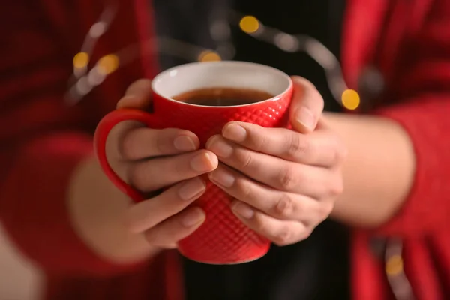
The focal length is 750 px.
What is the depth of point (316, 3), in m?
0.63
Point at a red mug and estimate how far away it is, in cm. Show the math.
Location: (207, 124)
Edge pixels: (207, 63), (210, 262)
Span in pixels = sqrt((210 - 207)**2 + (262 - 63)**2) = 199 px
Real span ~ 12.3 cm
Distance from the camera = focal length * real span / span in pixels = 750 * 12.3 / 199 = 46.4 cm
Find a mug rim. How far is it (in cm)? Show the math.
Location: (222, 62)
Edge pixels: (151, 82), (291, 82)
Span in pixels = 291 - 151 = 140 px
Real span ~ 8.6 cm
Distance from the camera = focal length * real span / span in pixels = 750 * 8.6 / 140 = 46.1 cm
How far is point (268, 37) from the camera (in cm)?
63.2
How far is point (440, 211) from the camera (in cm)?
60.1
